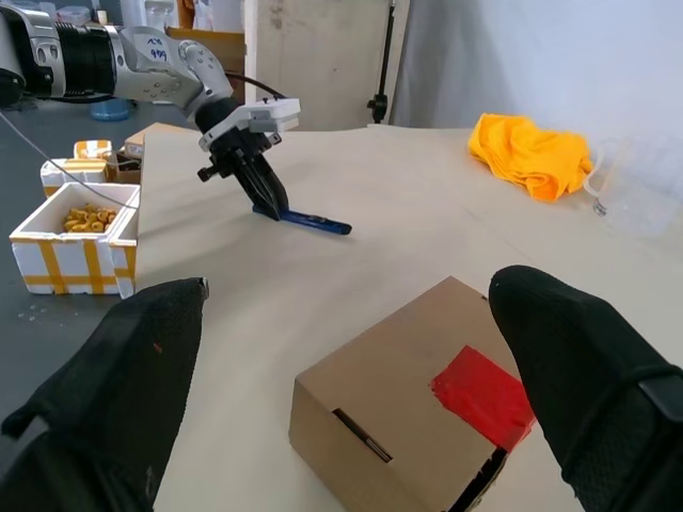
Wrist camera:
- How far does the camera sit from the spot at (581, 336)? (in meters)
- 0.069 meters
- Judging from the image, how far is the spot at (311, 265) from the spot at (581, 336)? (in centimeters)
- 34.7 centimeters
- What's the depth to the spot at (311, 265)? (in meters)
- 0.410 meters
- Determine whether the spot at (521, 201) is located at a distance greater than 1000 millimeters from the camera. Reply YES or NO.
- NO
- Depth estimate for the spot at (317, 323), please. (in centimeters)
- 34.1 centimeters
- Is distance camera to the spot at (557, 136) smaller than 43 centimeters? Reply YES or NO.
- NO
